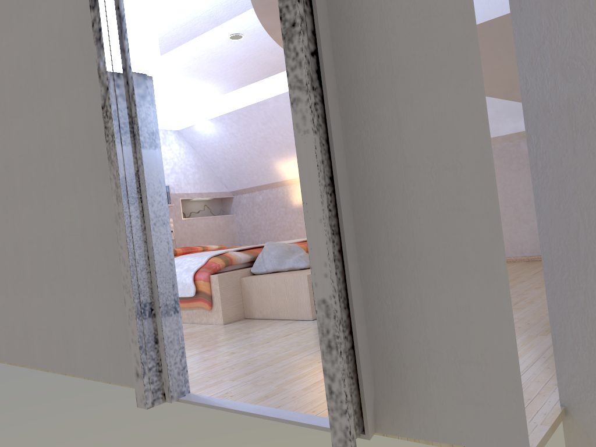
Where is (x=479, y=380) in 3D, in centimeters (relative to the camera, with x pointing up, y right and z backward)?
(-40, 46, -131)

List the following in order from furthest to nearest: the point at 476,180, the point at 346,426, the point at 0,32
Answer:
the point at 0,32
the point at 346,426
the point at 476,180

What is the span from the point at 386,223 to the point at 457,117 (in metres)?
0.34

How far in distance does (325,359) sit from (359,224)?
397 millimetres

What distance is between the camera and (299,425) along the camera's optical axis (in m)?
1.65

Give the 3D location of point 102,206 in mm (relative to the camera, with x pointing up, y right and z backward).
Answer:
(80, -914, -2416)

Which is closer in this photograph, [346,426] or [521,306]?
[346,426]

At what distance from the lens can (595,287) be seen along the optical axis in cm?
144

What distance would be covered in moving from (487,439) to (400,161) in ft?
2.46

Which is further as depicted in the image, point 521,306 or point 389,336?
point 521,306

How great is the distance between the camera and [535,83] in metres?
1.51

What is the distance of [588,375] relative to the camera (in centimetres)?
147

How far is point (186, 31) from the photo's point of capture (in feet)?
14.3

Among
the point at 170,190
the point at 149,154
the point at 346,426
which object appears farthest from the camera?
the point at 170,190

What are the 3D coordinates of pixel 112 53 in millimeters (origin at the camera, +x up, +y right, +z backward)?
(665, -726, -2016)

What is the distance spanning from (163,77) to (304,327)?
347 cm

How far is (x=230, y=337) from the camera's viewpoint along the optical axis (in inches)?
125

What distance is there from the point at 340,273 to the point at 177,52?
393 centimetres

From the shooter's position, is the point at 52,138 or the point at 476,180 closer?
the point at 476,180

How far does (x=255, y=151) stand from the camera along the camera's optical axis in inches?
275

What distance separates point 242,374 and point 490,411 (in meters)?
1.25

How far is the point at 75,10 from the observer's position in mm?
2450

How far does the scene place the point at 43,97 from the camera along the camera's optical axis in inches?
107
